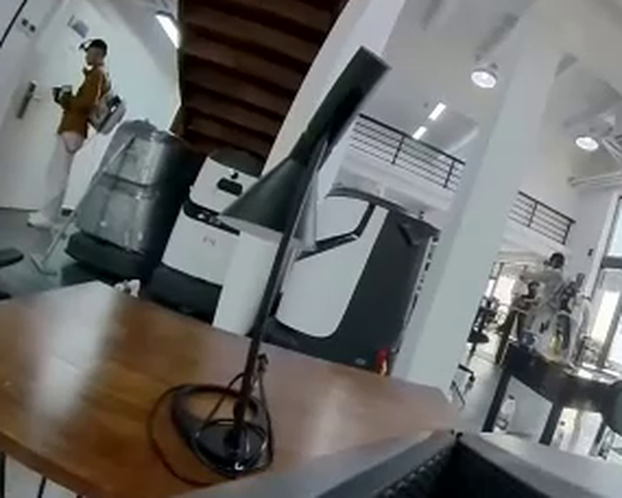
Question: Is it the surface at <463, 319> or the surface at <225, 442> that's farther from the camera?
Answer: the surface at <463, 319>

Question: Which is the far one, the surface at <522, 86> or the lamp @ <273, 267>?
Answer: Looks like the surface at <522, 86>.

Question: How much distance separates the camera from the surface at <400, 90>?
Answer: Estimated at 21.2 feet.

